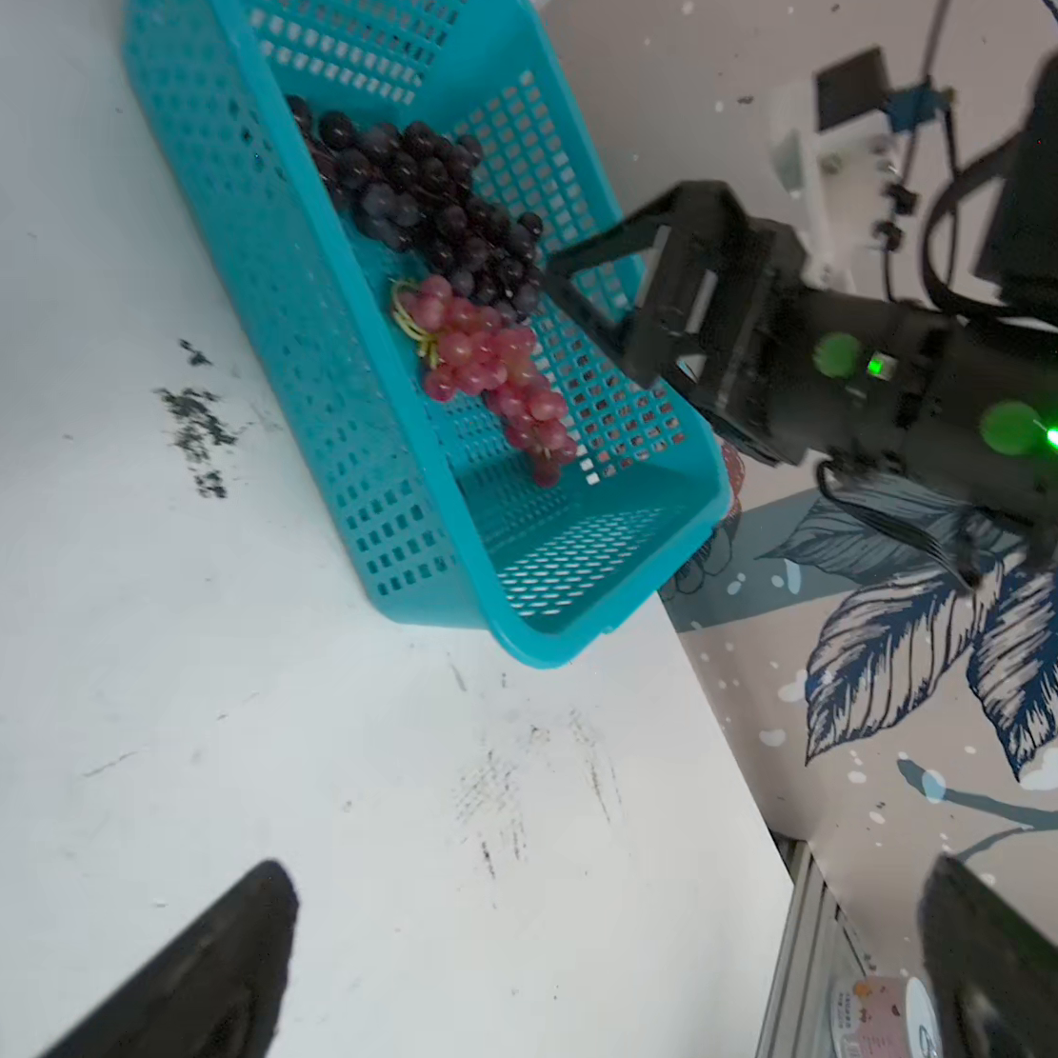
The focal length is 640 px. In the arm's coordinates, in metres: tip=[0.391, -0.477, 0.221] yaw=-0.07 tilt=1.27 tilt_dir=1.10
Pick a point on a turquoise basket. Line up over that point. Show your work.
Turquoise basket: pixel (393, 42)
Spot straight below the gripper: (89, 947)
Offset right in the image ≈ -0.033 m, after correcting for the viewing angle (in raw pixels, the point is right of the landing spot)
Offset up in the image ≈ 0.430 m
Image right, in the arm's axes = (cos(yaw), sin(yaw)) = (cos(-0.07), sin(-0.07)) = (0.998, -0.070)
Image up, in the arm's axes = (-sin(yaw), cos(yaw)) = (0.070, 0.998)
Move = offset right × image right + offset up × image up = -0.033 × (0.998, -0.070) + 0.430 × (0.070, 0.998) = (-0.003, 0.431) m
Target = tip + move = (0.391, -0.477) + (-0.003, 0.431) = (0.388, -0.046) m
Length of the move = √((-0.003)² + 0.431²) = 0.431 m
Lined up before moving (within 0.02 m)? 0.431 ≥ 0.02, so no
